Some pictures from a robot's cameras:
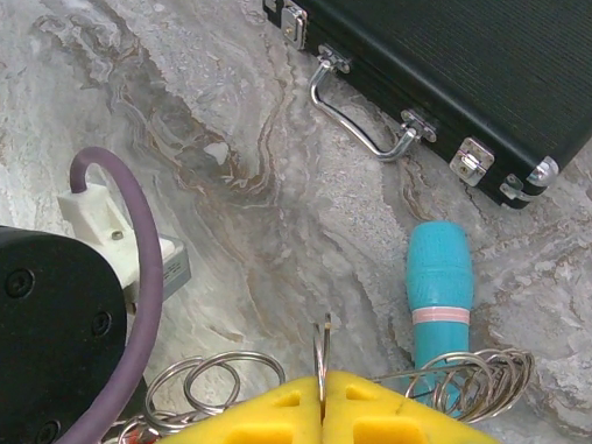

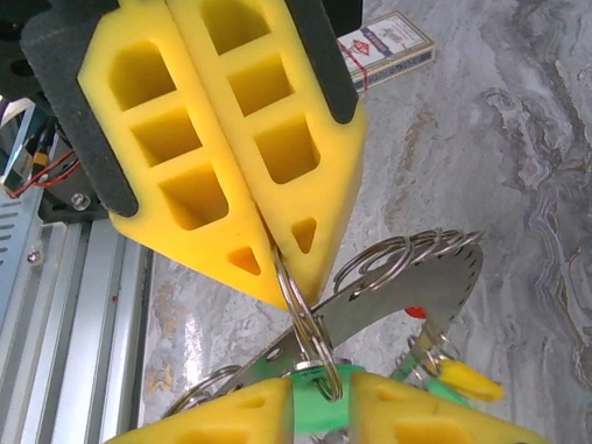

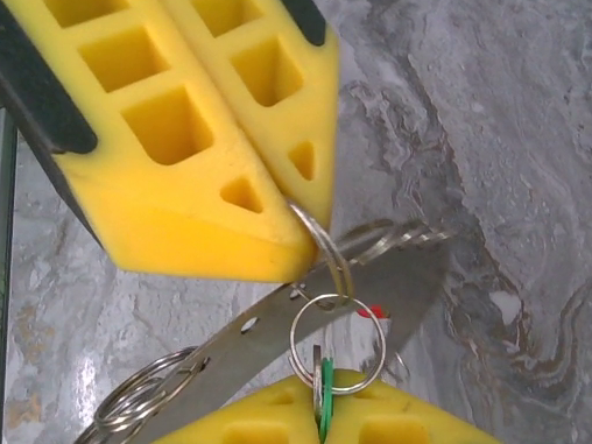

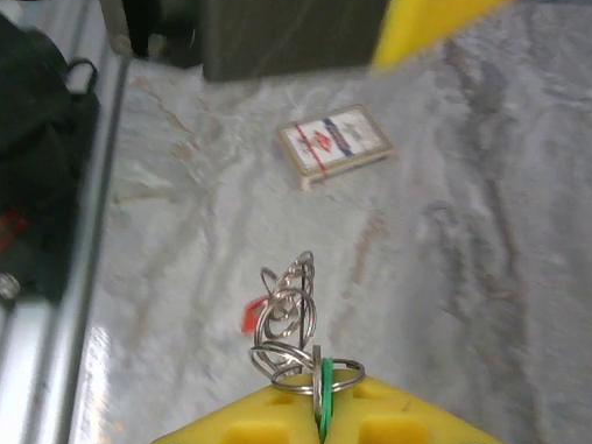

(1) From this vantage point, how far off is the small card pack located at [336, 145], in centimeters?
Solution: 39.3 centimeters
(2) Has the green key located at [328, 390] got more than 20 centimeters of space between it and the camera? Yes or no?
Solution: No
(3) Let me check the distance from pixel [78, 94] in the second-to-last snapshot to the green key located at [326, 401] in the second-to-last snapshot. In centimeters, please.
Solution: 6.0 centimeters
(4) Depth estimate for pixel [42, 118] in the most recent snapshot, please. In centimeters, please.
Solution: 28.2 centimeters
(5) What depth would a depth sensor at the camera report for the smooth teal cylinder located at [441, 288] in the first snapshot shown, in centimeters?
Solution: 28.6 centimeters
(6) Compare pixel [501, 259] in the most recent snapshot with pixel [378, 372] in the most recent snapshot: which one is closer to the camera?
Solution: Pixel [378, 372] in the most recent snapshot
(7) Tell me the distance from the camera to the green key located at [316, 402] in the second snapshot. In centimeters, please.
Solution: 11.0 centimeters
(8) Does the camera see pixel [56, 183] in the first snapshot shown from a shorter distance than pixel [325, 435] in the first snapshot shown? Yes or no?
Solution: No
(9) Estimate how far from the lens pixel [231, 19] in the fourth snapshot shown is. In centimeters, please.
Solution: 7.6 centimeters
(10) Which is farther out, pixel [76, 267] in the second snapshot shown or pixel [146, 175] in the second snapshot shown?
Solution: Pixel [76, 267] in the second snapshot shown
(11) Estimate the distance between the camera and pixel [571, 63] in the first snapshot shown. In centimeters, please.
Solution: 34.8 centimeters
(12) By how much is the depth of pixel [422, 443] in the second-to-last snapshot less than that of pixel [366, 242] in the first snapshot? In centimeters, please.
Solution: 27.7 centimeters
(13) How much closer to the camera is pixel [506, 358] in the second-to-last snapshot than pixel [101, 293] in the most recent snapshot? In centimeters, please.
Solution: 7.4 centimeters
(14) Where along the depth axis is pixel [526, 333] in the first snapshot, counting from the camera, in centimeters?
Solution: 31.6 centimeters
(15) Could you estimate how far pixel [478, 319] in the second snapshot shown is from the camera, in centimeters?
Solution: 26.8 centimeters
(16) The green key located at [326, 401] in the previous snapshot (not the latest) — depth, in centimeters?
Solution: 7.5 centimeters
